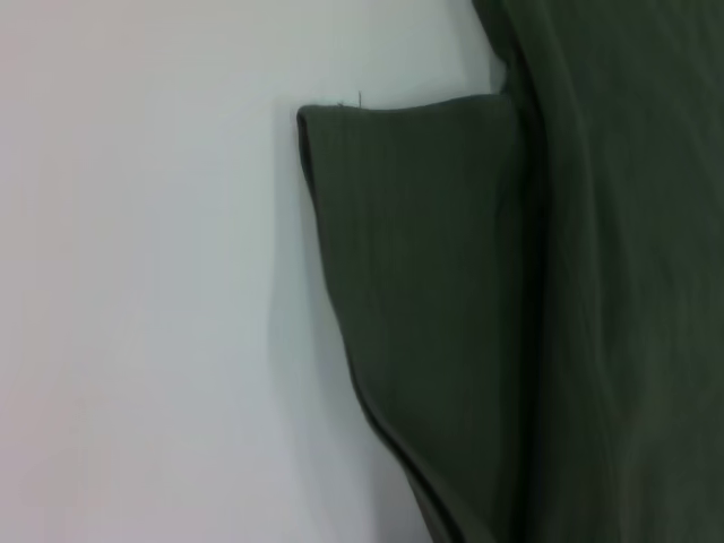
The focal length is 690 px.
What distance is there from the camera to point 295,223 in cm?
21.2

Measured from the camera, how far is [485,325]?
22.9 centimetres

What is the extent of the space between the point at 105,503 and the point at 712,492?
20.7 centimetres

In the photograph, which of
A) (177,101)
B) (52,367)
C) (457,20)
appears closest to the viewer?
(52,367)

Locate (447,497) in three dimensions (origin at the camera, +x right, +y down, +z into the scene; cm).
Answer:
(2.8, 6.6, 20.7)

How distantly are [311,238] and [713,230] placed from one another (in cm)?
17.4

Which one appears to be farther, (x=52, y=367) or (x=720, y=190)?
(x=720, y=190)

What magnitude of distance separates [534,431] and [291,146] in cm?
12.0

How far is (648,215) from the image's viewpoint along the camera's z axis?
0.272 m

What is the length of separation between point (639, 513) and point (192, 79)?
0.199m

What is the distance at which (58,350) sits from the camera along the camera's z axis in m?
0.175

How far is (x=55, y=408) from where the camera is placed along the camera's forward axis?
0.561ft

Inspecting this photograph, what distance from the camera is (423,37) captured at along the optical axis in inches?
10.00

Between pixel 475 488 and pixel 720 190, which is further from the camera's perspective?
pixel 720 190

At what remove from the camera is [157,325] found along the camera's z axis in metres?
0.186

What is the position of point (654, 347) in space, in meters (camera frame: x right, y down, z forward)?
(0.108, 0.026, 0.250)

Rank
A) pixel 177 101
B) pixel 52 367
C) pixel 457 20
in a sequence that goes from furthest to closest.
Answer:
1. pixel 457 20
2. pixel 177 101
3. pixel 52 367

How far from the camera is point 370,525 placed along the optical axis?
196 millimetres

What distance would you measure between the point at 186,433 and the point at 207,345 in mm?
24

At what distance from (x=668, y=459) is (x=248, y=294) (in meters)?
0.157

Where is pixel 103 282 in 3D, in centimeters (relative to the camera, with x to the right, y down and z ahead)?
(-6.6, 0.2, 18.4)

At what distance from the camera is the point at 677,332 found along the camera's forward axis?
25.9cm

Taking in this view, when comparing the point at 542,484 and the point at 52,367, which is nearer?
the point at 52,367
